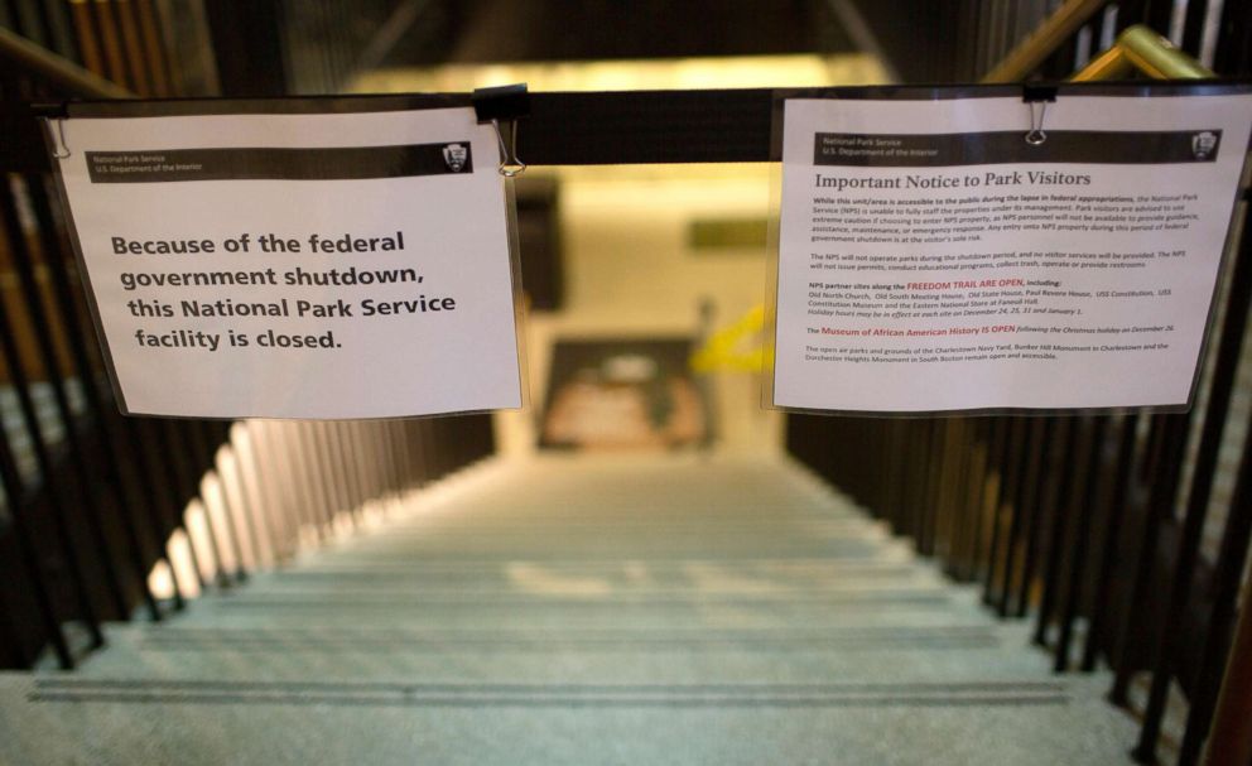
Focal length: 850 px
Q: How wide does the hand have to open to take the black binder clip @ (504, 112)? Give it in centimeters. Reply in plain English.
A: It's about 3.1 cm across.
Q: Quick one: the printed notice sign @ (297, 264) or the black binder clip @ (504, 112), which is bigger? Reply in plain English.
A: In real life, the printed notice sign.
